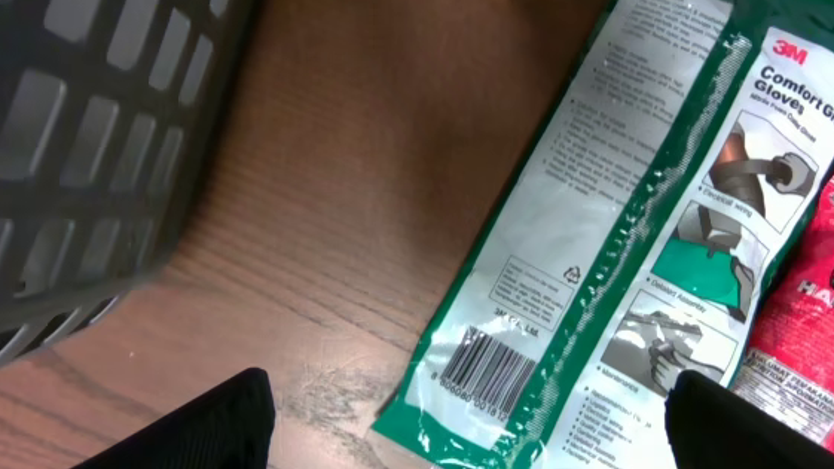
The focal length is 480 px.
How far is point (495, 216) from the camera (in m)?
0.232
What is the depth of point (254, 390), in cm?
9.2
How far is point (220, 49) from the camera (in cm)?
20.2
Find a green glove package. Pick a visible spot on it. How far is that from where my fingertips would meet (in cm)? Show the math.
Where the fingertips would meet: at (461, 397), depth ≈ 9.5 cm
Green glove package: at (739, 63), depth ≈ 22.6 cm
Ahead = object depth - fingertip depth = 22.6 - 9.5 = 13.1 cm
Right of the fingertips ≈ 13.0 cm
Down from the fingertips ≈ -11.0 cm
Total distance = sqrt(ahead^2 + right^2 + down^2) = sqrt(13.1^2 + 13.0^2 + (-11.0)^2) = 21.5 cm
